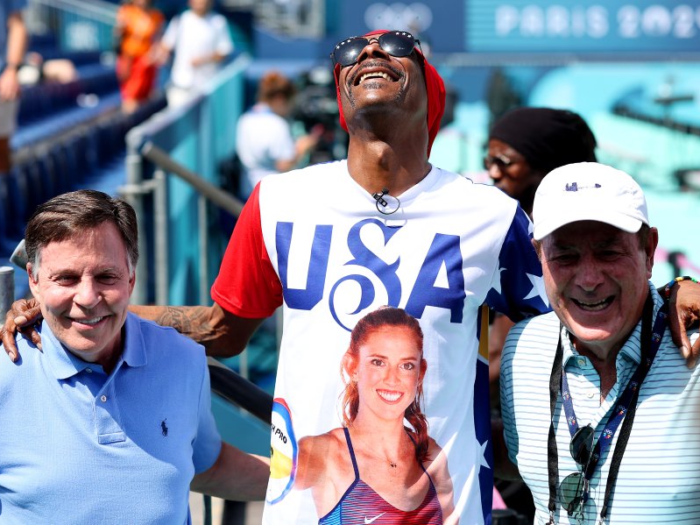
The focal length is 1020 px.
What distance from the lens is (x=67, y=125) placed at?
484 inches

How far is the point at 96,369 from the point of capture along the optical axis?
231cm

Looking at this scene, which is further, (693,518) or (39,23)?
(39,23)

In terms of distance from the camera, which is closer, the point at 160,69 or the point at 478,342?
the point at 478,342

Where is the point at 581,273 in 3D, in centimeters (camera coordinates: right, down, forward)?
(50, 2, 218)

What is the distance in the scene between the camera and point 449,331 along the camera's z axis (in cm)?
237

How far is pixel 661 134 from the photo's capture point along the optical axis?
41.7 ft

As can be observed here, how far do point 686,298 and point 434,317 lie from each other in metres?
0.56

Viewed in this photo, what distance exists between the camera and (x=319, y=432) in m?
2.38

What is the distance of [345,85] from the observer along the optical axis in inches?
99.8

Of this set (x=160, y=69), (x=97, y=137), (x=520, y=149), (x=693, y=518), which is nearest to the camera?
(x=693, y=518)

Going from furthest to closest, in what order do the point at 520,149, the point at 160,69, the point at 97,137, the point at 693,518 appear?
the point at 160,69 > the point at 97,137 > the point at 520,149 > the point at 693,518

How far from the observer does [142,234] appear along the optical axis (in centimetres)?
480

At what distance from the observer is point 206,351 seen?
2772mm

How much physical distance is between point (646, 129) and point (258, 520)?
9683 mm

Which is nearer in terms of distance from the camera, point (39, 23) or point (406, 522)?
point (406, 522)

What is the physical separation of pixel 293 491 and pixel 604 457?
2.39ft

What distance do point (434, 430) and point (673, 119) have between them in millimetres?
10965

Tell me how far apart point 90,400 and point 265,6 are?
21046 mm

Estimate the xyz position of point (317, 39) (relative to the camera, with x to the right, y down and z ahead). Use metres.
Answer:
(-0.58, -4.02, 18.32)

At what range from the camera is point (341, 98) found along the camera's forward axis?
2.58 meters

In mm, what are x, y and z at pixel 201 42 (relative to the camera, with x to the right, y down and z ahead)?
(-1696, -2520, 11686)

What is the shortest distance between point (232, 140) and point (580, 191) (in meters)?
9.80
